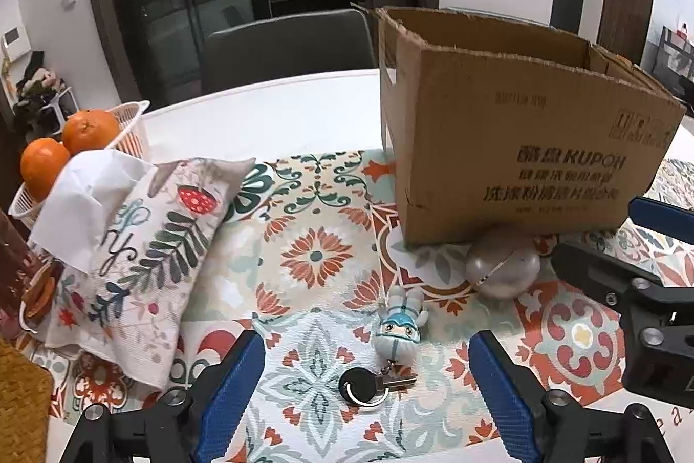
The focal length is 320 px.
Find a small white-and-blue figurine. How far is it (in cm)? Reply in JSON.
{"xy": [395, 341], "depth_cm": 16.3}
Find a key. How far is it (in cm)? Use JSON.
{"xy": [367, 385], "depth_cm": 16.6}
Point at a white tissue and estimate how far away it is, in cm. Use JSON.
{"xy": [111, 172], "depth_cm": 17.2}
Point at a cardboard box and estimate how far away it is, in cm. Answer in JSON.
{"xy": [526, 126], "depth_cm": 15.1}
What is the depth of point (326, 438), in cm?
15.3
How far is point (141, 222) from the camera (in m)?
0.182
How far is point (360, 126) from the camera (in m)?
0.362
